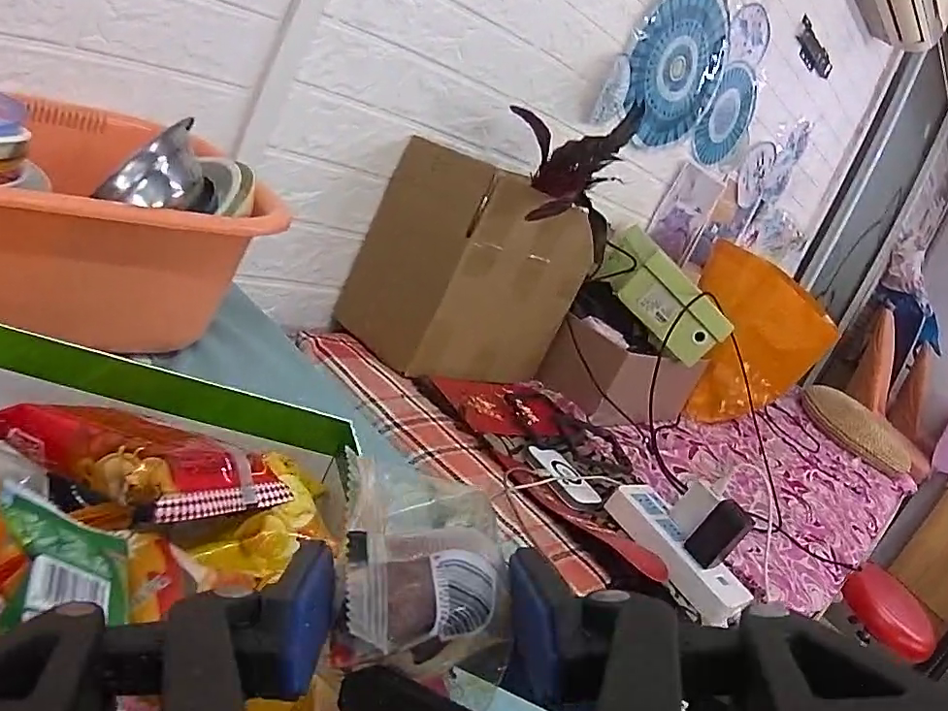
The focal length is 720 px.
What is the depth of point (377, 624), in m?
0.132
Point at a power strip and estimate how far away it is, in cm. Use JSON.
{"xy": [676, 554], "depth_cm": 67.8}
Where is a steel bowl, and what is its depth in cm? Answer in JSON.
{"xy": [157, 176], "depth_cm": 39.8}
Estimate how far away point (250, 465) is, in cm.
29.3
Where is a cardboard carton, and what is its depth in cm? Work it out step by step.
Position in the image: (463, 273)
Opposite edges: (420, 376), (514, 173)
Size in the image = √((514 - 420)² + (376 - 173)²) = 224 px
Actual size ≈ 25.1 cm
Depth = focal length · actual size / size in the image = 720 · 25.1 / 224 = 80.7 cm
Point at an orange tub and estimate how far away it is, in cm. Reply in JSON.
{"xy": [16, 253], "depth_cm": 34.8}
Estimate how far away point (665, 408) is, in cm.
104.5
